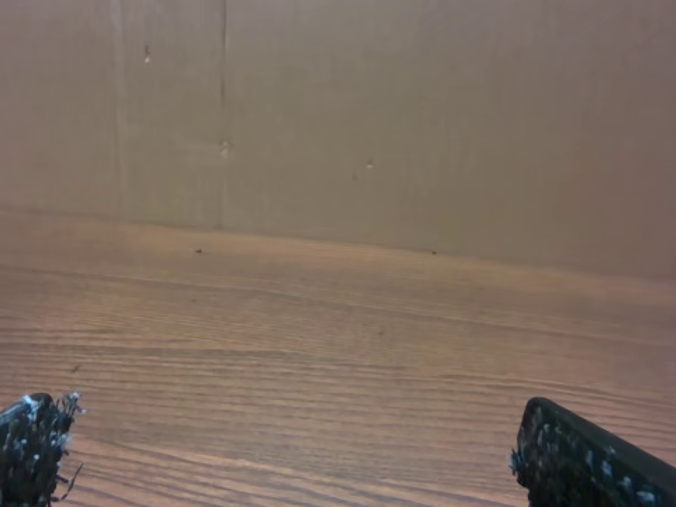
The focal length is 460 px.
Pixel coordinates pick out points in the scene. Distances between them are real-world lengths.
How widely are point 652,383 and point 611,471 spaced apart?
1.407ft

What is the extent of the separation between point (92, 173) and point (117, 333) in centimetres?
31.0

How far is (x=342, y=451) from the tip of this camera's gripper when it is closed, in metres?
0.24

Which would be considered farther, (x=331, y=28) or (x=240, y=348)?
(x=331, y=28)

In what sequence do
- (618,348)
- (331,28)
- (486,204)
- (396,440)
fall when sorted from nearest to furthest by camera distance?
(396,440) → (618,348) → (331,28) → (486,204)

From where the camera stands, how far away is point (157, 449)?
29.7 cm

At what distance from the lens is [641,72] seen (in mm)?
538

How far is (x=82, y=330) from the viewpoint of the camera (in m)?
0.40

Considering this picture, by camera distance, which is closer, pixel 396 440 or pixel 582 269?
pixel 396 440

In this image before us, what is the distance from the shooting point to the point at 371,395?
370mm

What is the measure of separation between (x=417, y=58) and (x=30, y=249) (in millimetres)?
517

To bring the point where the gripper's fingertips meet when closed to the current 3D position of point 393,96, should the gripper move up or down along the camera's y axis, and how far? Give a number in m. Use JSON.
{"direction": "up", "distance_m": 0.224}

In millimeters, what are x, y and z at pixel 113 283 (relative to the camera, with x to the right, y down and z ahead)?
(-245, 33, 477)

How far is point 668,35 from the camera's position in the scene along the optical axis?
52.2cm

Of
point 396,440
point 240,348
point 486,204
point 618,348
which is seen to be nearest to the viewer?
point 396,440

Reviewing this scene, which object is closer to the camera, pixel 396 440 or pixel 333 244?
pixel 396 440

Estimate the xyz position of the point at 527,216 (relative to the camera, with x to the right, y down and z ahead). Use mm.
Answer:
(242, -48, 610)

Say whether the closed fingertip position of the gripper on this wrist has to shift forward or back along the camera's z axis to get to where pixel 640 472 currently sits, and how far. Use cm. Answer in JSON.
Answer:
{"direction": "back", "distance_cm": 2.6}

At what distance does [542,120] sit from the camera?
562mm

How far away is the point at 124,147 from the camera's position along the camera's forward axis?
59.2 centimetres

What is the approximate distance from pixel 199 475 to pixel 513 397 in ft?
0.83

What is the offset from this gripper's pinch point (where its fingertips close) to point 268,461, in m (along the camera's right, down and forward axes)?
(-0.038, 0.104, 0.207)

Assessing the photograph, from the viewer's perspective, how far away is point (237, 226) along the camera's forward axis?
630 millimetres

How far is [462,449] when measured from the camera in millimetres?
329

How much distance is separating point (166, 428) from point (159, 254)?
28.3 cm

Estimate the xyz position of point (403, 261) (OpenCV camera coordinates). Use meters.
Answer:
(0.083, 0.010, 0.600)

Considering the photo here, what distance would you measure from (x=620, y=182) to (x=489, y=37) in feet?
0.80
